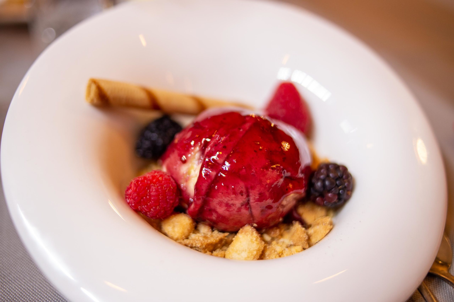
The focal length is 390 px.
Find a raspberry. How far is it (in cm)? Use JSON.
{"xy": [153, 194], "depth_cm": 14.8}
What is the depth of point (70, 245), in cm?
11.9
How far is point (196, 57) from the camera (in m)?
0.20
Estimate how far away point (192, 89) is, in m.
0.21
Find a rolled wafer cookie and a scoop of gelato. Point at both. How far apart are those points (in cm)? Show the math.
Rolled wafer cookie: pixel (148, 97), depth ≈ 18.0 cm
Scoop of gelato: pixel (238, 168), depth ≈ 15.1 cm
Offset in the image plane ≈ 5.2 cm
Depth offset = 18.0 − 15.1 = 2.9 cm
Straight-line distance = √(offset in the image plane² + depth offset²) = √(5.2² + 2.9²) = 6.0 cm
